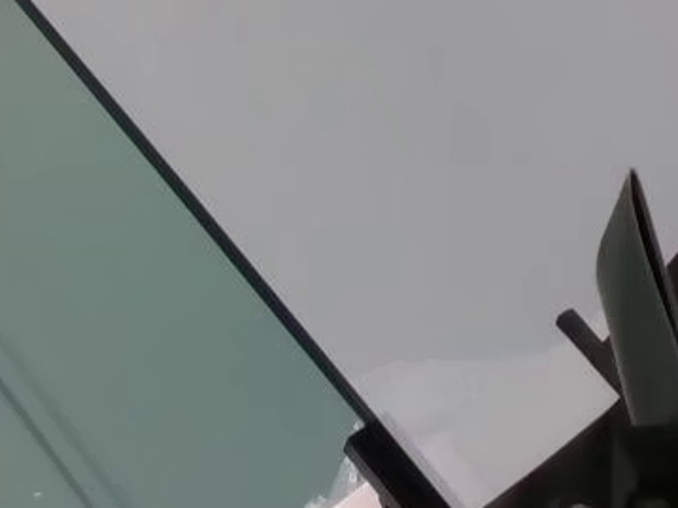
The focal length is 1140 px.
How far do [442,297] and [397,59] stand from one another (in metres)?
0.139

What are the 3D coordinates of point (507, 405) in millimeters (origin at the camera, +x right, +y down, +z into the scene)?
(87, 78, 587)

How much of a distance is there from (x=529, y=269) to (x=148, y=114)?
32.5cm

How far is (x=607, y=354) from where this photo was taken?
485mm

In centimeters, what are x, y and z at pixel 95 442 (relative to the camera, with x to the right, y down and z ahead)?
(-38.9, 30.2, 184.7)

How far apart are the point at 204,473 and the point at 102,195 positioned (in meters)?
0.524

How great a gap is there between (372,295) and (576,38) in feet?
0.863

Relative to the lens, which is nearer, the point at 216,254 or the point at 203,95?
the point at 203,95

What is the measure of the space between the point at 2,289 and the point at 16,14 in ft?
1.812

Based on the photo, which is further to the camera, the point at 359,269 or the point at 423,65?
the point at 359,269

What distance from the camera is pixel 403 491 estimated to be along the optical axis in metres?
0.719

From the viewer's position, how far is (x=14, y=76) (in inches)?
82.14

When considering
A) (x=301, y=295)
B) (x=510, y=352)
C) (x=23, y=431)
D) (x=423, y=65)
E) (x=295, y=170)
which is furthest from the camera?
(x=23, y=431)

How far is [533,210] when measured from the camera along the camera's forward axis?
1.553 feet

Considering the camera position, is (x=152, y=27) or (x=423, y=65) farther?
(x=152, y=27)

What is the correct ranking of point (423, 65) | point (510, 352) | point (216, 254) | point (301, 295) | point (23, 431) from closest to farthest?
point (423, 65), point (510, 352), point (301, 295), point (23, 431), point (216, 254)

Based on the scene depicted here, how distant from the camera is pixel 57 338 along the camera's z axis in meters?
1.900

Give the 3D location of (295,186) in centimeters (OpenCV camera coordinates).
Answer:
(-2.4, -3.7, 62.8)

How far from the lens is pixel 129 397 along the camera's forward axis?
1890mm

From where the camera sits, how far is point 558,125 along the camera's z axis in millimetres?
431

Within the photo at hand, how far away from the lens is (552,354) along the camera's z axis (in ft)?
1.716

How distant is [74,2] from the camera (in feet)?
2.369

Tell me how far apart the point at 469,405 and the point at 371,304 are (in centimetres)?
7.9
